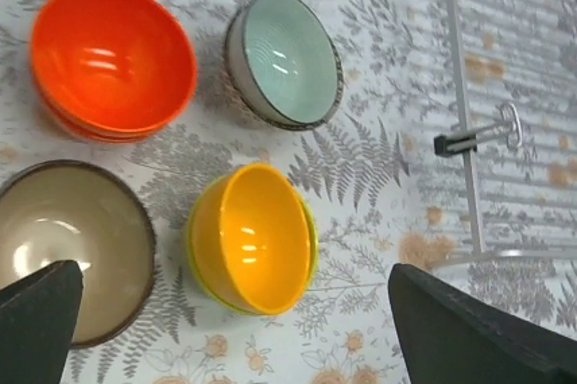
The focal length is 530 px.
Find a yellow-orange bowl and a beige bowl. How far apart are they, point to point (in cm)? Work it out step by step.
Yellow-orange bowl: at (251, 240), depth: about 43.5 cm
Beige bowl: at (58, 210), depth: about 34.9 cm
Gap across the image: about 13.2 cm
Depth gap = 43.5 - 34.9 = 8.6 cm
Distance = sqrt(gap across the image^2 + depth gap^2) = sqrt(13.2^2 + 8.6^2) = 15.8 cm
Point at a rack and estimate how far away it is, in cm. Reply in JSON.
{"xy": [533, 85], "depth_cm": 69.0}
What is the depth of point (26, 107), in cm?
40.1
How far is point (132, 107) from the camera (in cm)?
37.6
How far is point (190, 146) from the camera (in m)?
0.455
